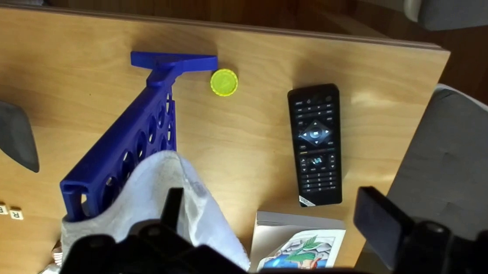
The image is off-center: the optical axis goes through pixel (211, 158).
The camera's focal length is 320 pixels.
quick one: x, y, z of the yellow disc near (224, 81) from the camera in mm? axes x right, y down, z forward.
(14, -92, 376)
